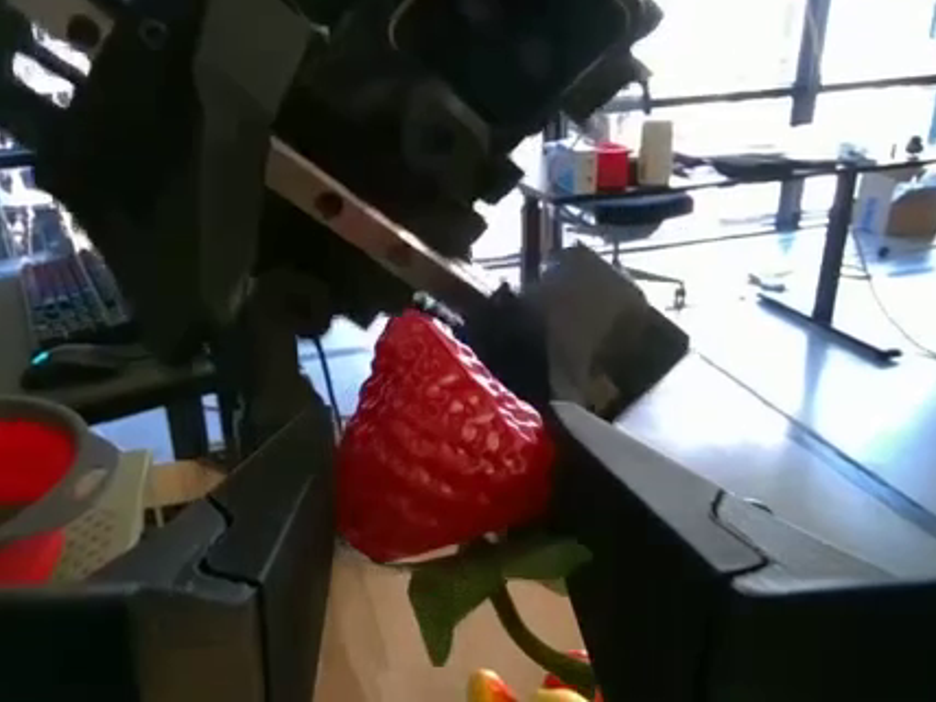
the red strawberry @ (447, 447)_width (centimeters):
2.7
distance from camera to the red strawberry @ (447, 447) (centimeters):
9.0
